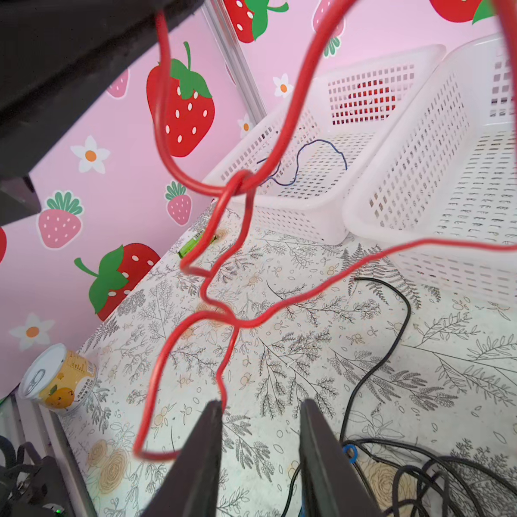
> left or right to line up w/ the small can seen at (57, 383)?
left
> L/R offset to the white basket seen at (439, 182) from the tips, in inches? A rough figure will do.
9 to the right
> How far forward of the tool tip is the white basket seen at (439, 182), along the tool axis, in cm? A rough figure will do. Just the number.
30
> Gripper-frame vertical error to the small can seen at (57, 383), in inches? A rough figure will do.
9 down
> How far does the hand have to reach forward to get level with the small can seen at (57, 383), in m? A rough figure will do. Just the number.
0.22
